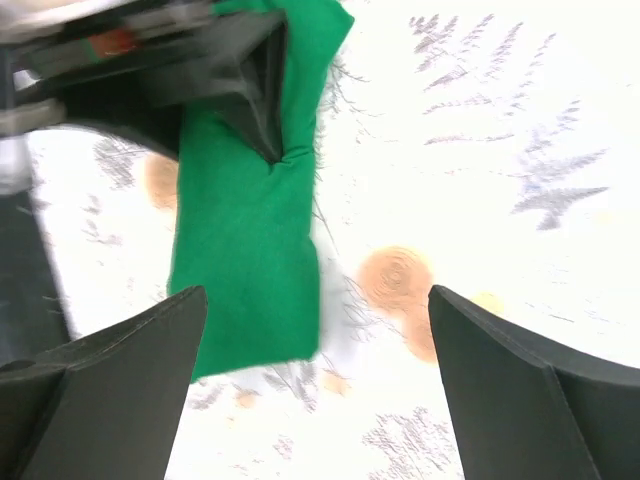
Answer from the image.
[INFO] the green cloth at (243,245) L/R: left
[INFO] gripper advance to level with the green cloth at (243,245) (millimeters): 55
